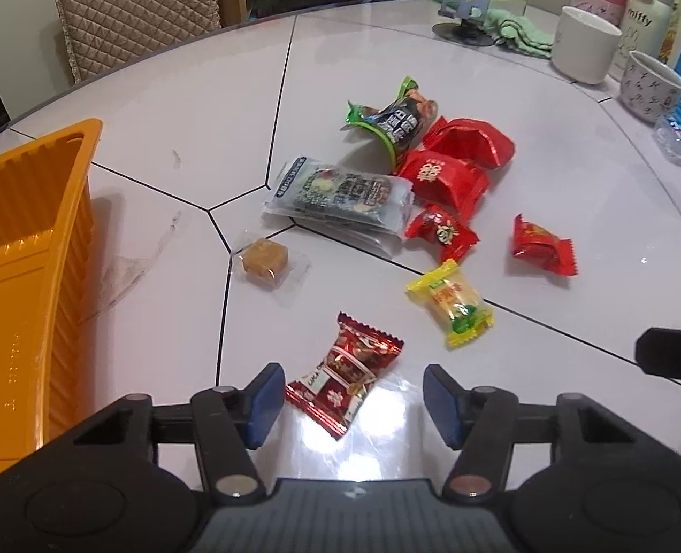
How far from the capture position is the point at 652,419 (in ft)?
0.557

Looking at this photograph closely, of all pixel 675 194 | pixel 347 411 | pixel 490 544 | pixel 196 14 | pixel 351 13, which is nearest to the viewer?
pixel 490 544

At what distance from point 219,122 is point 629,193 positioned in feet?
1.216

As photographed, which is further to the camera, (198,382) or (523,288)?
(523,288)

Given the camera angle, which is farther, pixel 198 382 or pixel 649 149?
pixel 649 149

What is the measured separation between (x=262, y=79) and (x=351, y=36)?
0.157 m

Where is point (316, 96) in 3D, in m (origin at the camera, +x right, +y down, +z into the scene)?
(-0.023, -0.168, 0.345)

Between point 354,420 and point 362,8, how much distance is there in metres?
0.587

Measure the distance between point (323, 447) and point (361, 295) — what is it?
0.284 ft

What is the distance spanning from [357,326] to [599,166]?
281 mm

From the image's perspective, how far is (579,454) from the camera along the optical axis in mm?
62

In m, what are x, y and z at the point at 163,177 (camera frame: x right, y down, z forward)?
(-0.138, -0.077, 0.282)

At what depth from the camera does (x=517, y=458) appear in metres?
0.166

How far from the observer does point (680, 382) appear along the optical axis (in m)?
0.180

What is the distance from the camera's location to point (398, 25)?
0.473m

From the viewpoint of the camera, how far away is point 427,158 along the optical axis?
0.825 ft

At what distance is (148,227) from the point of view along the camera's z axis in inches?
9.92

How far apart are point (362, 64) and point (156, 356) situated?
1.161 feet

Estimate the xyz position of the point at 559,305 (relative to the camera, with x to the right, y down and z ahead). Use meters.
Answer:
(0.133, 0.018, 0.216)

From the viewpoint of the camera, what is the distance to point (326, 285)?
0.225 meters

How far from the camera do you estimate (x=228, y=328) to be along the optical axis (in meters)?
0.209

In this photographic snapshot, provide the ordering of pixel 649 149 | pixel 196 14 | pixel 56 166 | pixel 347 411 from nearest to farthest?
pixel 347 411
pixel 56 166
pixel 649 149
pixel 196 14

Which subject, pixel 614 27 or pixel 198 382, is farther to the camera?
pixel 614 27
